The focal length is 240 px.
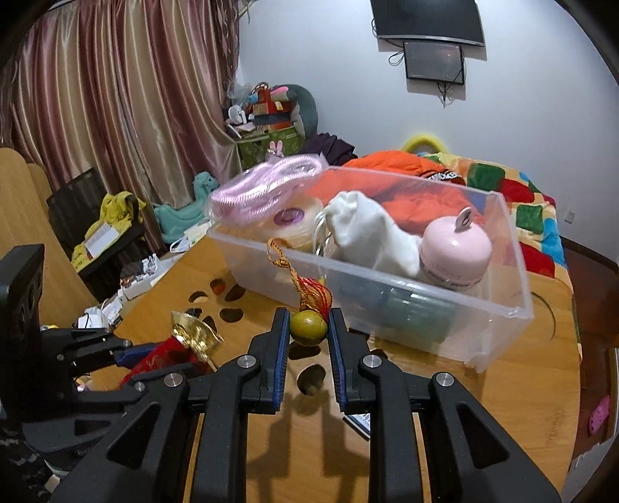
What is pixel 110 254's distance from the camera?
96.3cm

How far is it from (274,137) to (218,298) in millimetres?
1604

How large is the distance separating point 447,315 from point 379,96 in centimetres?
177.6

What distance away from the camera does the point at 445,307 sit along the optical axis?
4.63 inches

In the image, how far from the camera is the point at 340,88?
1465 millimetres

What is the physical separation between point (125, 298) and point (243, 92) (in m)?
1.915

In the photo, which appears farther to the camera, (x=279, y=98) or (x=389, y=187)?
(x=279, y=98)

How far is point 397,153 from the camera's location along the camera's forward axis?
1.264 feet

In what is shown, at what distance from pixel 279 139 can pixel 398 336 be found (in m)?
1.712

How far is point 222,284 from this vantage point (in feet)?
0.842

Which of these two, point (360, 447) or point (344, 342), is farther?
point (360, 447)

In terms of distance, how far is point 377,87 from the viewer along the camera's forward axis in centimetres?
133.2

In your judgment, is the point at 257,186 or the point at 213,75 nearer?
the point at 257,186

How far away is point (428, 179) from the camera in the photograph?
0.220 metres

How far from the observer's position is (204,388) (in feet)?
0.219

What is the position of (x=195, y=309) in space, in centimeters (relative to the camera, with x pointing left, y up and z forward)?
(11.8, -5.6, 23.4)

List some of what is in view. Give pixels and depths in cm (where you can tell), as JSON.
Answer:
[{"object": "clear bin", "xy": [394, 291]}, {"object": "pink round case", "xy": [457, 248], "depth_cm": 14.4}, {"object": "olive bead", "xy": [308, 328], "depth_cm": 10.6}, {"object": "white pouch", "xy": [368, 232], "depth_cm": 17.8}]

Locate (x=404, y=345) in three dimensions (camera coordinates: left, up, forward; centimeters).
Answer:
(-8.0, -7.1, 17.1)
